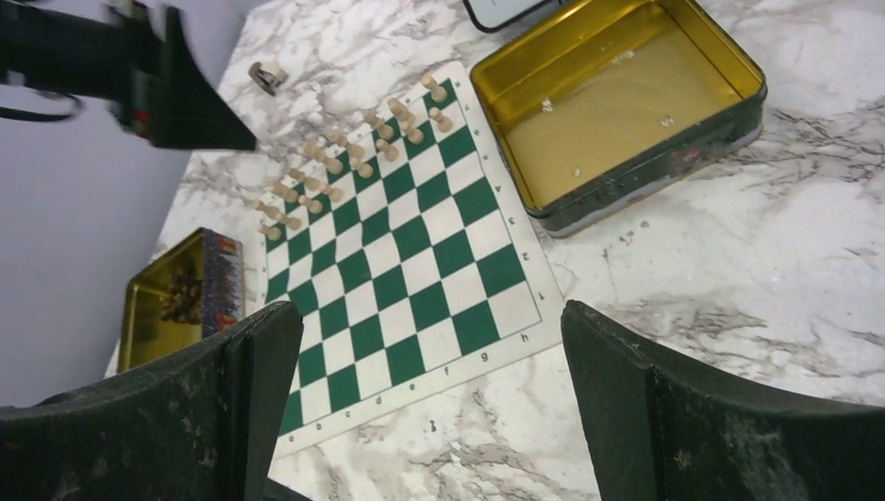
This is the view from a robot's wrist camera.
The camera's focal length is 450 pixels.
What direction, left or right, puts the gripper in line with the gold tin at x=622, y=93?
Right
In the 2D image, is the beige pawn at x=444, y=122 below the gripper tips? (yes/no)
No
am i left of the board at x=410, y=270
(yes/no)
No
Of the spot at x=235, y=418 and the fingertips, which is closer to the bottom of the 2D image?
The spot at x=235, y=418
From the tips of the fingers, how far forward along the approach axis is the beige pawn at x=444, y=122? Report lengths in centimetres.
About 32.1 cm
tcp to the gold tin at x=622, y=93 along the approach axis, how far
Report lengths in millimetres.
About 266 mm
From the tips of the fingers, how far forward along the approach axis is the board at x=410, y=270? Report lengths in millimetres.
About 187 mm
